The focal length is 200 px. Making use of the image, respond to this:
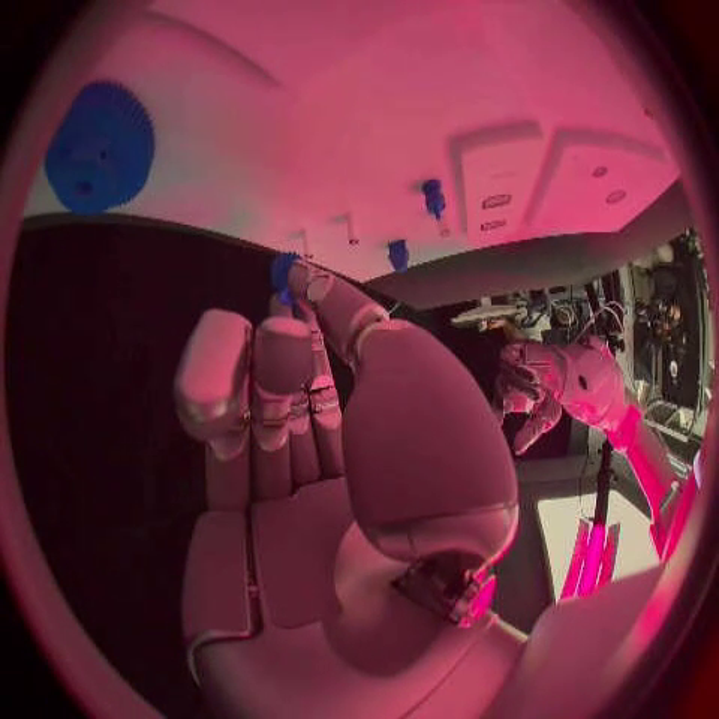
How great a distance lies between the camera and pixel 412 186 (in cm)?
11.4

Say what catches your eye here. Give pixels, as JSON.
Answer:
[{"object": "round blue toothed gear", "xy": [99, 150]}]

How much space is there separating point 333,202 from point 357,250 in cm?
7.8

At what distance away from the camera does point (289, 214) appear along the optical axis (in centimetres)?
12.7

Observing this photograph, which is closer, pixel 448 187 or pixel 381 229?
pixel 448 187

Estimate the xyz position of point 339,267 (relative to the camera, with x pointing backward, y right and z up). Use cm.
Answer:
(-23.3, -1.9, 8.9)

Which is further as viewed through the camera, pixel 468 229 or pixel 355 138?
pixel 468 229

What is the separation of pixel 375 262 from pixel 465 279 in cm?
20.9

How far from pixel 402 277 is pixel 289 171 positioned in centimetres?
24.4

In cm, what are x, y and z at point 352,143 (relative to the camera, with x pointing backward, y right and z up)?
(-7.9, -0.1, 8.7)

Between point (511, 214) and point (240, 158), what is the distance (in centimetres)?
20.0

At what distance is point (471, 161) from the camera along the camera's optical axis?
3.18 inches

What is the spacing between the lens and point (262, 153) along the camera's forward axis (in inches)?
2.91

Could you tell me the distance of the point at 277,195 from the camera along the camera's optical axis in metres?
0.105

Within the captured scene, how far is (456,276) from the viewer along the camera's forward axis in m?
0.317

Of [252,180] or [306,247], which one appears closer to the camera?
[252,180]

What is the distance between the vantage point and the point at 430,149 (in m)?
0.083

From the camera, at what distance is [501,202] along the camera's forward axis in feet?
0.367
